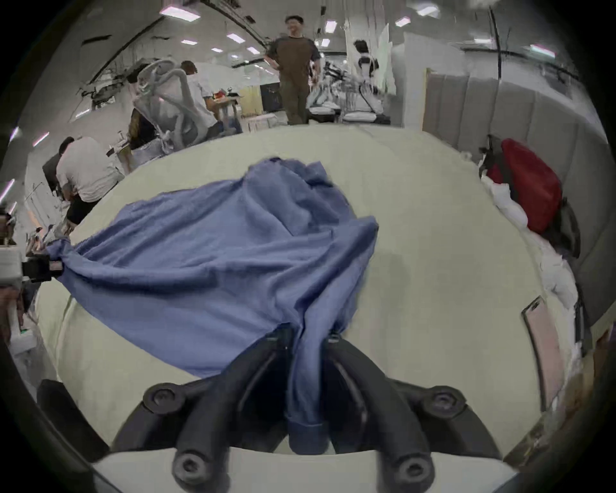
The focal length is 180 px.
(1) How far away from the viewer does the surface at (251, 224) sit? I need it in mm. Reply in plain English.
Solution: Along the camera's viewing axis, the surface at (251, 224) is 245 mm out.
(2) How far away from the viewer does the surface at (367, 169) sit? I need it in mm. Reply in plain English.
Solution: Along the camera's viewing axis, the surface at (367, 169) is 355 mm out.
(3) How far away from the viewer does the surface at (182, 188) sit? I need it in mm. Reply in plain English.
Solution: Along the camera's viewing axis, the surface at (182, 188) is 384 mm out.
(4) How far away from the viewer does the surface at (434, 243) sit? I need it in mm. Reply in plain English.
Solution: Along the camera's viewing axis, the surface at (434, 243) is 203 mm out.
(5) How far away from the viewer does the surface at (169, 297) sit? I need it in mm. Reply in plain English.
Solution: Along the camera's viewing axis, the surface at (169, 297) is 162 mm out.
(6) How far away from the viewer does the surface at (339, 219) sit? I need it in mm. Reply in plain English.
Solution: Along the camera's viewing axis, the surface at (339, 219) is 238 mm out.
